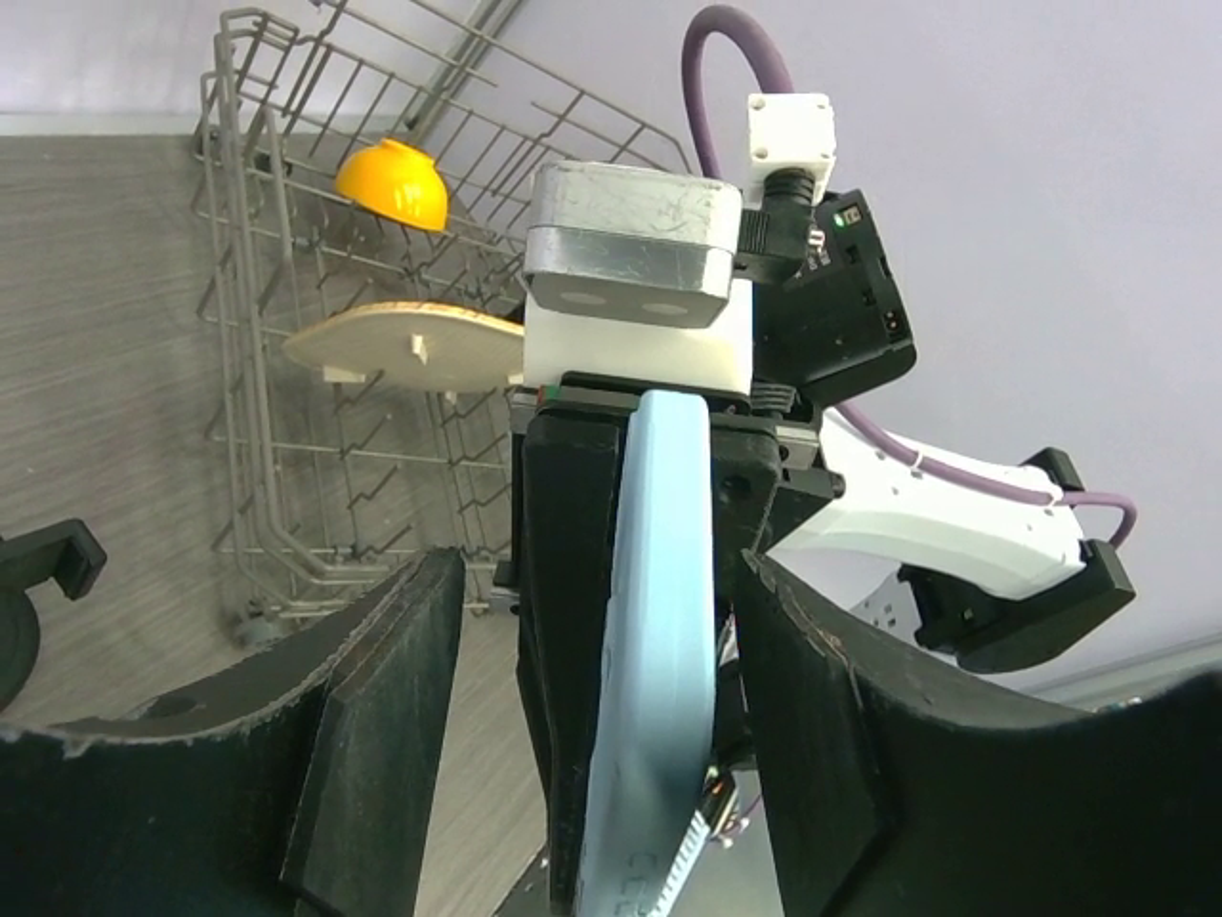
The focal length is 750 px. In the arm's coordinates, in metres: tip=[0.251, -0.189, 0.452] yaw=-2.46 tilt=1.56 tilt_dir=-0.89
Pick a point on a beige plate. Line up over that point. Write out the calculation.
Beige plate: pixel (426, 344)
Where the gripper would land: (98, 882)
Gap right in the image ≈ 0.048 m
Gap up in the image ≈ 0.308 m
Image right, in the arm's axes = (cos(yaw), sin(yaw)) = (cos(-2.46), sin(-2.46)) = (-0.777, -0.630)
Image up, in the arm's axes = (-sin(yaw), cos(yaw)) = (0.630, -0.777)
Move = gap right × image right + gap up × image up = 0.048 × (-0.777, -0.630) + 0.308 × (0.630, -0.777) = (0.157, -0.270) m
Target = tip + move = (0.251, -0.189) + (0.157, -0.270) = (0.408, -0.459) m
Distance to move = √(0.157² + (-0.270)²) = 0.312 m
Lined up before the move (within 0.02 m)? 0.312 ≥ 0.02, so no
